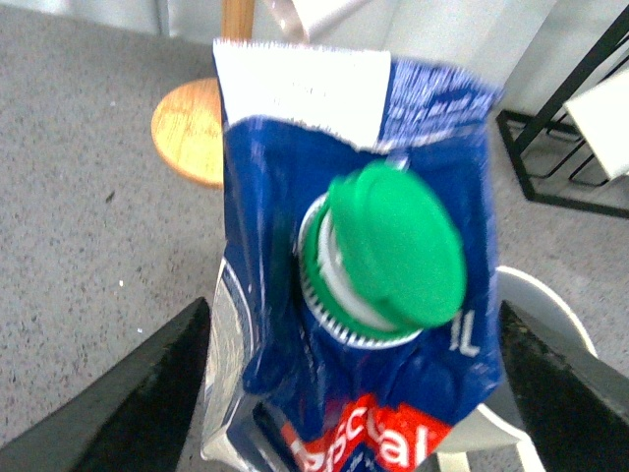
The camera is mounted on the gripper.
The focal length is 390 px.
(1) Knock the milk into the green cap at <393, 247>: which way does the green cap at <393, 247> go on camera, left or right?
Solution: Right.
(2) If someone behind the camera can't find the milk, should I say check to the right or left of the green cap at <393, 247>?
Solution: Left.
